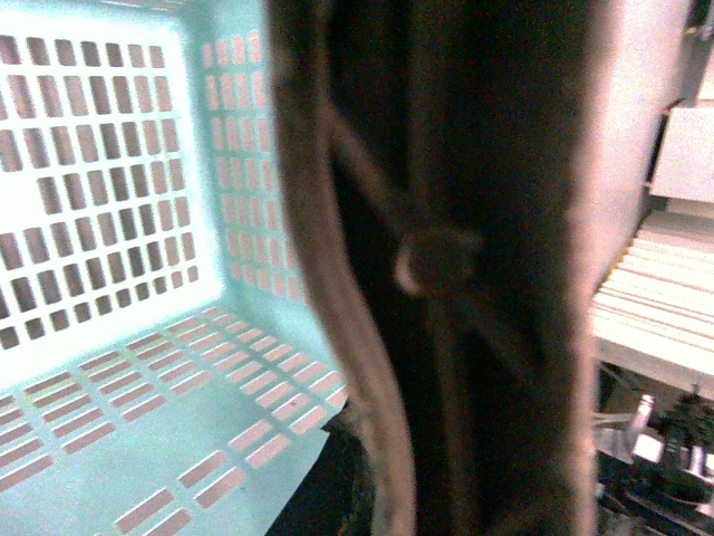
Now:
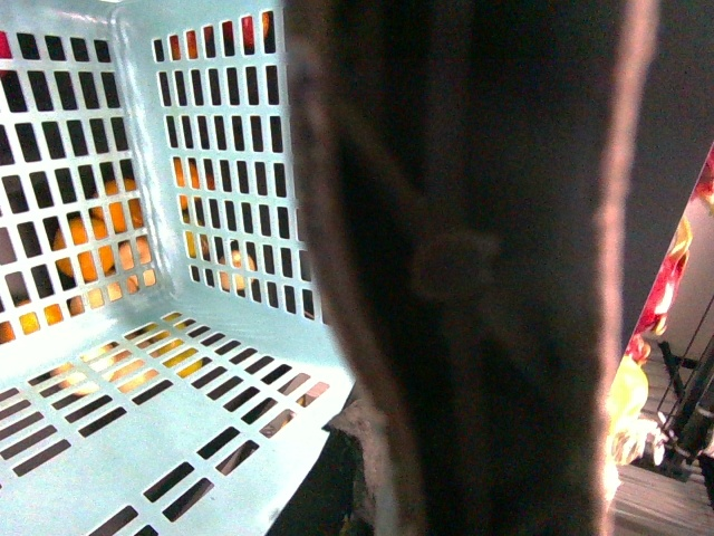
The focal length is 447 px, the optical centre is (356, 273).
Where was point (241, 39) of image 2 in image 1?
out of view
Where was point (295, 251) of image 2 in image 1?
out of view
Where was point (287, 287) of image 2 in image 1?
out of view
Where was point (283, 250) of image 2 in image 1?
out of view
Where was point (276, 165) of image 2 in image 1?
out of view
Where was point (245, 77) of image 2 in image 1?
out of view
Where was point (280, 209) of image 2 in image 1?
out of view
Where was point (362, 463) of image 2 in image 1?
on the gripper
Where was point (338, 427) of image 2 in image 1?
on the gripper
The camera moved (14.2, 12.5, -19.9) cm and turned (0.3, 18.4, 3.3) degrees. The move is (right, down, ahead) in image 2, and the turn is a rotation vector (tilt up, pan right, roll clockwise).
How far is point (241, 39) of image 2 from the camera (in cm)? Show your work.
Same point in image 1: out of view, so can't triangulate
Depth by eye ≈ 24.5 cm
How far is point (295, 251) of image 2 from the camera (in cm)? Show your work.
Same point in image 1: out of view, so can't triangulate
Depth by eye ≈ 28.3 cm
